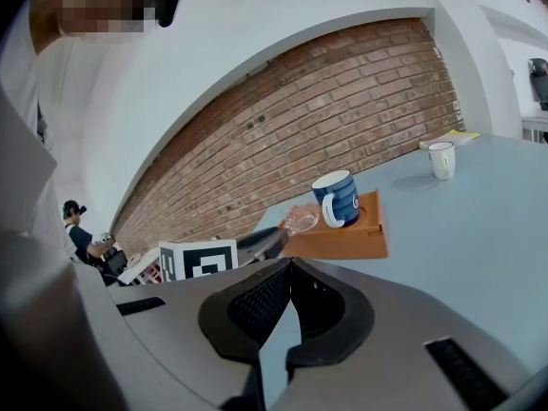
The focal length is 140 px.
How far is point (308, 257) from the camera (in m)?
0.32
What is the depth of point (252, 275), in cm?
8.0
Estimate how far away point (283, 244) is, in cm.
23.6
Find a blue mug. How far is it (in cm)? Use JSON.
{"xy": [336, 192], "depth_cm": 22.4}
